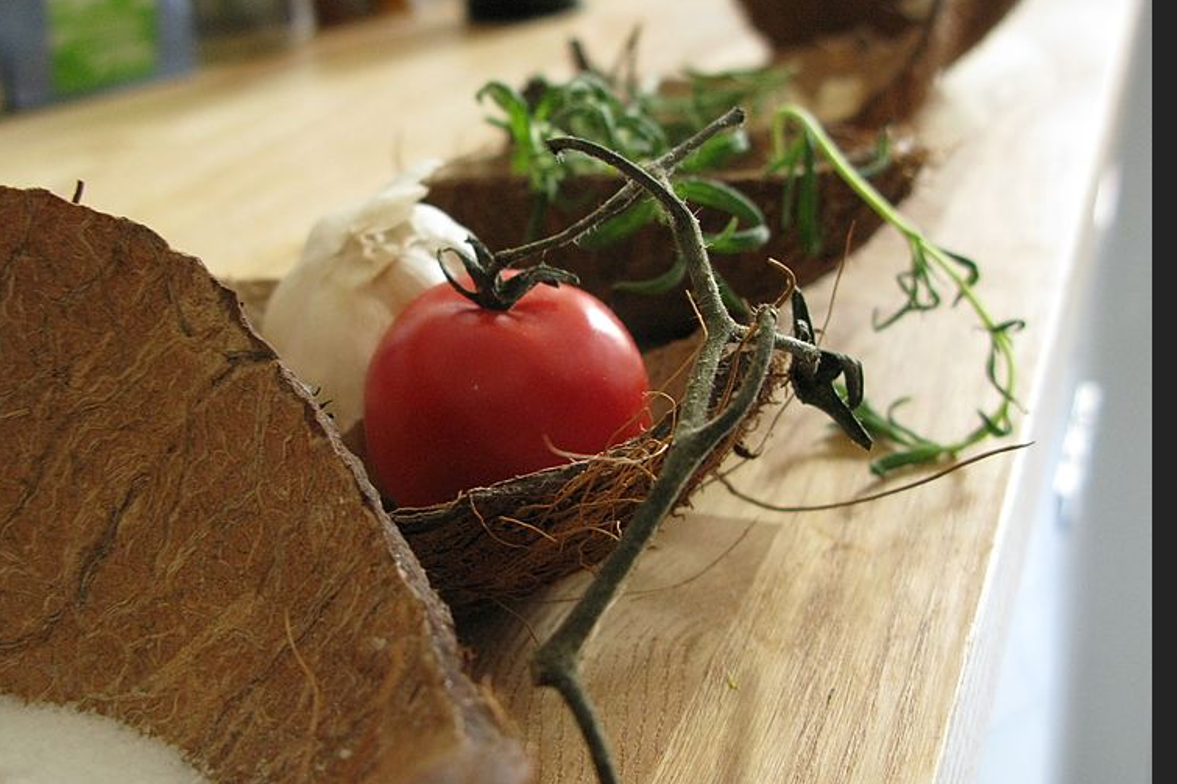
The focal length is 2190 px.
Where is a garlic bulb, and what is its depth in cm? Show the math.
Position in the image: (359, 287)
Endpoints: (303, 377), (434, 165)
Span in the image = √((434 - 303)² + (377 - 165)²) = 249 px
Actual span ≈ 5.7 cm
Depth = focal length × actual span / span in the image = 2190 × 5.7 / 249 = 50.1 cm
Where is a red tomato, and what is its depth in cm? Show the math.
Position in the image: (496, 390)
Endpoints: (365, 427), (636, 353)
Span in the image = √((636 - 365)² + (427 - 353)²) = 281 px
Actual span ≈ 5.7 cm
Depth = focal length × actual span / span in the image = 2190 × 5.7 / 281 = 44.4 cm
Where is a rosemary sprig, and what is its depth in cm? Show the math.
Position in the image: (915, 300)
Endpoints: (803, 109), (981, 440)
Span in the image = √((981 - 803)² + (440 - 109)²) = 376 px
Actual span ≈ 9.4 cm
Depth = focal length × actual span / span in the image = 2190 × 9.4 / 376 = 54.8 cm
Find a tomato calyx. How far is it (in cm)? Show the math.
Position in the image: (498, 276)
Endpoints: (441, 270), (577, 286)
Span in the image = √((577 - 441)² + (286 - 270)²) = 137 px
Actual span ≈ 2.8 cm
Depth = focal length × actual span / span in the image = 2190 × 2.8 / 137 = 44.8 cm
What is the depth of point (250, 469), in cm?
39.3
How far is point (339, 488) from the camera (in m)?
0.379
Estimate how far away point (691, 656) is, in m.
0.467
